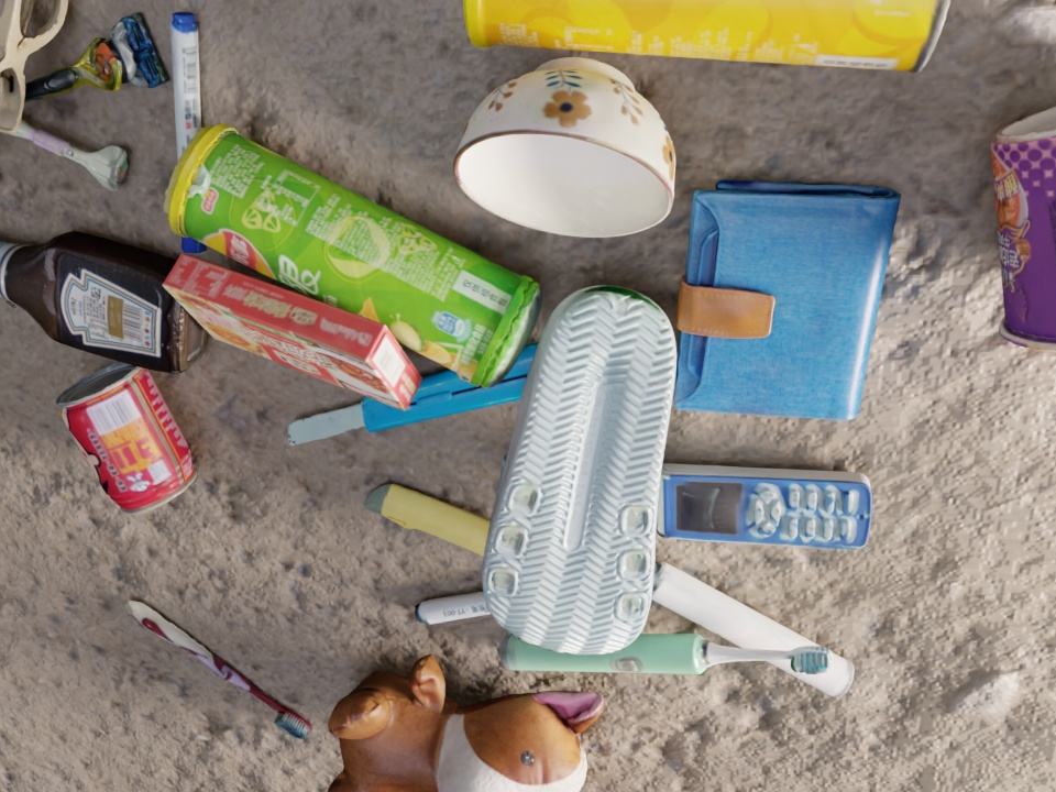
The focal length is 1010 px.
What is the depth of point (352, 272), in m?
0.558
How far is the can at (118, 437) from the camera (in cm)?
71.2
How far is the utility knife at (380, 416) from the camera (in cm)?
66.0
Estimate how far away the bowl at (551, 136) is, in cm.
52.2
